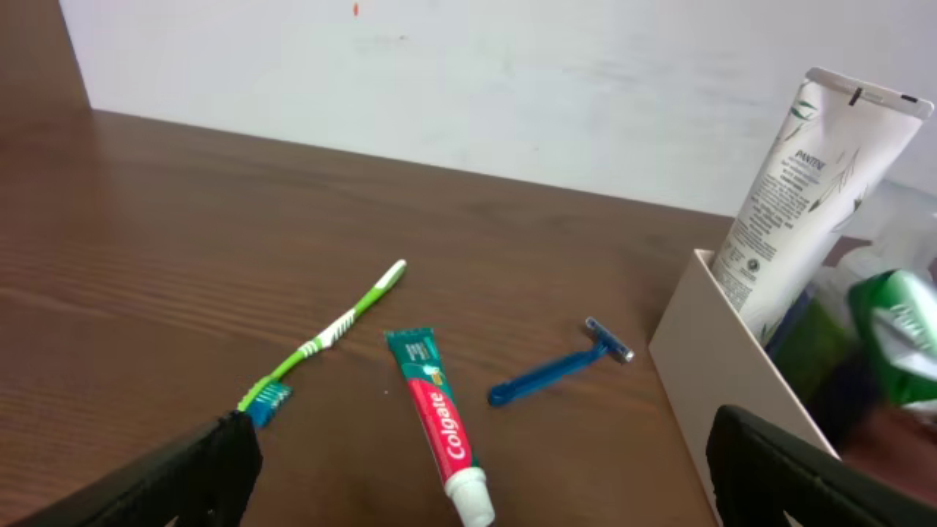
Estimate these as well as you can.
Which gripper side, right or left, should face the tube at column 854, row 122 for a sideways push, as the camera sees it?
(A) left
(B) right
(B)
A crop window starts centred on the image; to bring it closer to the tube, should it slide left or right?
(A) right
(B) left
(A)
